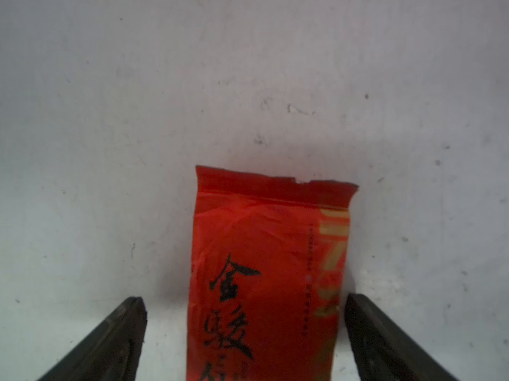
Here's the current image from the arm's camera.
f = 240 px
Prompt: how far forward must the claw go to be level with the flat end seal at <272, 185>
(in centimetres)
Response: Looks like 1 centimetre.

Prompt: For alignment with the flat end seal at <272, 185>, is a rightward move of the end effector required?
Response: yep

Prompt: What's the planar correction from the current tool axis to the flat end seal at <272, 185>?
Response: Move the gripper 0.5 inches to the right and 1.8 inches up.

